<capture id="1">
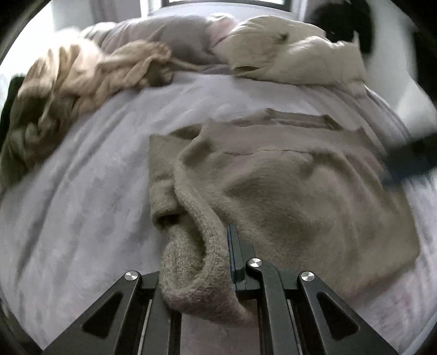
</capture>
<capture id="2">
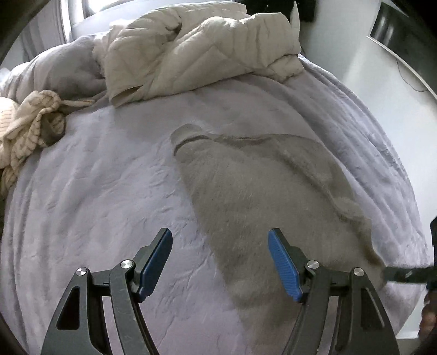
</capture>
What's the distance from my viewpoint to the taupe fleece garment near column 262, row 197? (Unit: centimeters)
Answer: 18.2 centimetres
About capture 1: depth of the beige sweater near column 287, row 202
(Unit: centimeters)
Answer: 17.2 centimetres
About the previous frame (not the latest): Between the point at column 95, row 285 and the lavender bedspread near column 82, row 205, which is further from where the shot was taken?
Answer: the lavender bedspread near column 82, row 205
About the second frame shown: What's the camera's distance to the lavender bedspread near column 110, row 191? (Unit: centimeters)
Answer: 20.1 centimetres
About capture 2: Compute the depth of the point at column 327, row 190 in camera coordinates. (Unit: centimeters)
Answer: 20.1 centimetres
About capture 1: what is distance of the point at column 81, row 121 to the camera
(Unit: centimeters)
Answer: 29.3 centimetres
